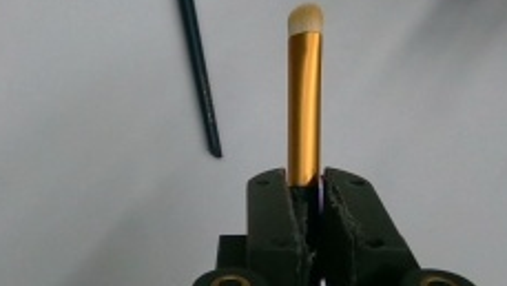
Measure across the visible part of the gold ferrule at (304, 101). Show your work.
Actual size ~ 2.8 cm
Endpoints: (304, 34), (304, 185)
Size in the image = 185 - 34 = 151 px
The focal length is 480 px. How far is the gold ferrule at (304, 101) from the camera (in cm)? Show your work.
Distance = focal length * actual size / size in the image = 480 * 2.8 / 151 = 8.9 cm
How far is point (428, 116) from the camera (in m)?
0.241
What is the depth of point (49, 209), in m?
0.186
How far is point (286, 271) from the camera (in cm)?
7.7
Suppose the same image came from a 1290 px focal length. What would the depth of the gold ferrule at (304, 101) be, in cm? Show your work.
Distance = focal length * actual size / size in the image = 1290 * 2.8 / 151 = 23.9 cm
